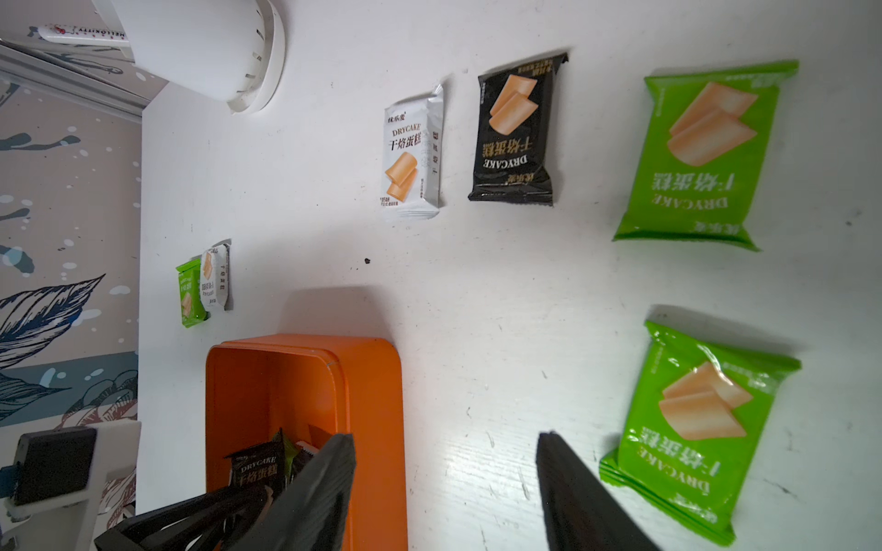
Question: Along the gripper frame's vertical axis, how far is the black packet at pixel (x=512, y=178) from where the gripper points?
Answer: up: 0.053 m

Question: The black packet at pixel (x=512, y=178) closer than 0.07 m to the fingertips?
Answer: no

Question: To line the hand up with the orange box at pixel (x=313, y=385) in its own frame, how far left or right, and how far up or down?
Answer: left: 0.122 m, down: 0.130 m

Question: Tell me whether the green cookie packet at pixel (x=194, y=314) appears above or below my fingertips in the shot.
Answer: above

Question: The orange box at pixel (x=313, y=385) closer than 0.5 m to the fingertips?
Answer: yes

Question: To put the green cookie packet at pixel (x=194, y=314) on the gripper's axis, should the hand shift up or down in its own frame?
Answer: down

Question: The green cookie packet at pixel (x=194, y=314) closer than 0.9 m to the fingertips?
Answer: yes

